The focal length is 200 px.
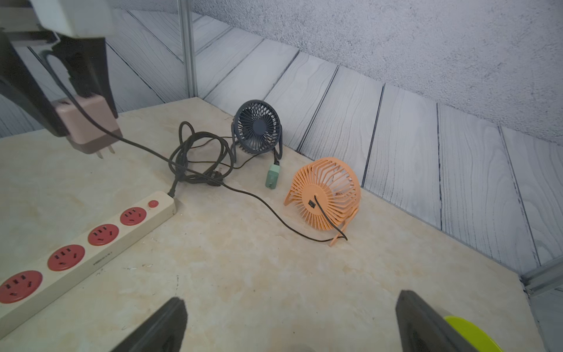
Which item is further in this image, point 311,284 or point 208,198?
point 208,198

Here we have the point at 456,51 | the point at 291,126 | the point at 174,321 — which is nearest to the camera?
the point at 174,321

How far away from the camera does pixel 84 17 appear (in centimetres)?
12.7

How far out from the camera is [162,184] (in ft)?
1.39

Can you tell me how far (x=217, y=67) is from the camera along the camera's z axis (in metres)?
0.68

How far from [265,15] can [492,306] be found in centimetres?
81.1

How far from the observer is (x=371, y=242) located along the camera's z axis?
43.0cm

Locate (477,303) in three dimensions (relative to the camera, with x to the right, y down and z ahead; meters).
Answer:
(0.385, 0.207, 0.380)

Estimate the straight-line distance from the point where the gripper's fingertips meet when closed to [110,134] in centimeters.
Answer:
23.7

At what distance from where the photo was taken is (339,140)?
0.57m

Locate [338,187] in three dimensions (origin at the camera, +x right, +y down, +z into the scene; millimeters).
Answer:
(111, 1, 370)

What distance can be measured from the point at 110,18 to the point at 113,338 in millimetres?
312

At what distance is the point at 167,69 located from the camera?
66.9cm

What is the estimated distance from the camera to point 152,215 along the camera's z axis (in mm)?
338

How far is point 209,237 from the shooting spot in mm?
358

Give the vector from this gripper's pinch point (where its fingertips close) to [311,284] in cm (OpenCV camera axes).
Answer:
(5.0, 10.3, 24.3)

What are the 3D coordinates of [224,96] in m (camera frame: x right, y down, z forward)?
(-0.198, -0.309, 0.715)

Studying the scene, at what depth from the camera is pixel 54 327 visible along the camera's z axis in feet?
0.78

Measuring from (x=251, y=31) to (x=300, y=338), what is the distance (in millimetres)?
703

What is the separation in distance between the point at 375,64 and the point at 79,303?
2.183ft

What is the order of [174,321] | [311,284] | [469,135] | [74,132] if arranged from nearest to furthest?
1. [174,321]
2. [74,132]
3. [311,284]
4. [469,135]

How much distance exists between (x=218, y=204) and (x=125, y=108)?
18.84 inches

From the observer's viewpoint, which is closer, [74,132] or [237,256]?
[74,132]

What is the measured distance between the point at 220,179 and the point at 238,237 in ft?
0.44

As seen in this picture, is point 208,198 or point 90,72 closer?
point 90,72

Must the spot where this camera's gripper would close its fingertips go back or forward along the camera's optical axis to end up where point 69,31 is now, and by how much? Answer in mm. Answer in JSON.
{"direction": "forward", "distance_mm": 35}

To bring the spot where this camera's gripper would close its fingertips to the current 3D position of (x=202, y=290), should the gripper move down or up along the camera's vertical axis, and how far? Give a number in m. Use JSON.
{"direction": "down", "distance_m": 0.093}
